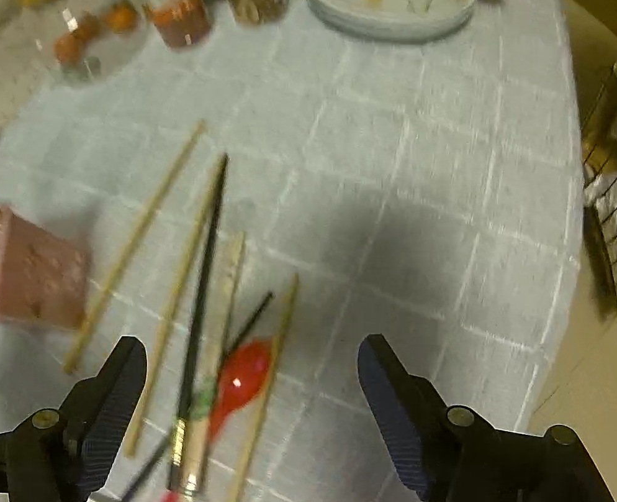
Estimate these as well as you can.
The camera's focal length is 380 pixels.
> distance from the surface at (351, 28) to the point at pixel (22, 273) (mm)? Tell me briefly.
Estimated: 325 mm.
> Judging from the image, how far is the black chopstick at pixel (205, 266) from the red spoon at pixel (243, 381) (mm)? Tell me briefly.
The distance is about 83 mm.
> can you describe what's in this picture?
a robot gripper is over a table with a grey checked cloth, where several thin sticks and a red spoon are lying near a pinkish container, with some small jars and a dish at the far side.
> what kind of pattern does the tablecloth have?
it has a grid of pale lines that form squares on a grey background.
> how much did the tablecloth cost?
can't tell from the photo
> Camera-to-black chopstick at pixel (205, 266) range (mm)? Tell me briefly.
Close to 257 mm.
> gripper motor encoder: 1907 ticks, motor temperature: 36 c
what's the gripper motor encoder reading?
the gripper motor encoder reads 1907 ticks.
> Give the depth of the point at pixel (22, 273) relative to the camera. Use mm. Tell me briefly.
I'd estimate 193 mm.
